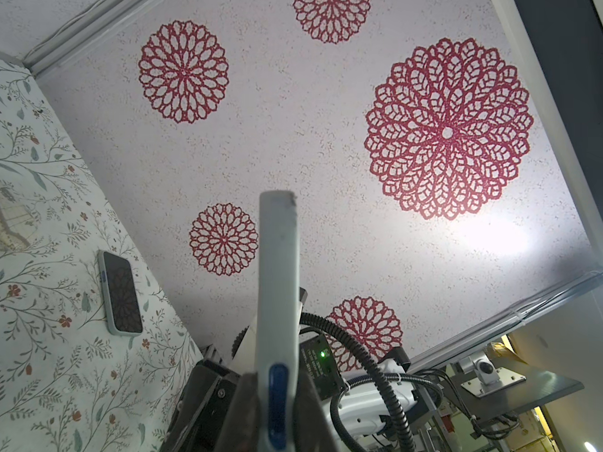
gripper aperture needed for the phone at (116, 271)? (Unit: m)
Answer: 0.061m, roughly.
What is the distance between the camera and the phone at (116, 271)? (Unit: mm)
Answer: The depth is 546mm.
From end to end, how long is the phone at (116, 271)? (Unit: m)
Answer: Somewhere around 0.143m.
